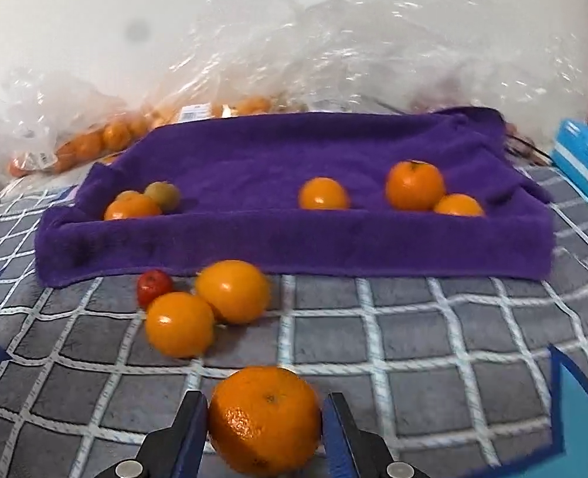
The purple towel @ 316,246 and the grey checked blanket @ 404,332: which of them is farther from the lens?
The purple towel, it's more distant.

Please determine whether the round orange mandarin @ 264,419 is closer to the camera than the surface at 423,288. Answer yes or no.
Yes

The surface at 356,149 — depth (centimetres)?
About 35.1 cm from the camera.

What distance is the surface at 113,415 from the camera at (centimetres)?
Around 13.0 cm.

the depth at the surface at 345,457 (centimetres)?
Estimated at 7.7 cm.

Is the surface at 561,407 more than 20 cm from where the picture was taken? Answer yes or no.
No

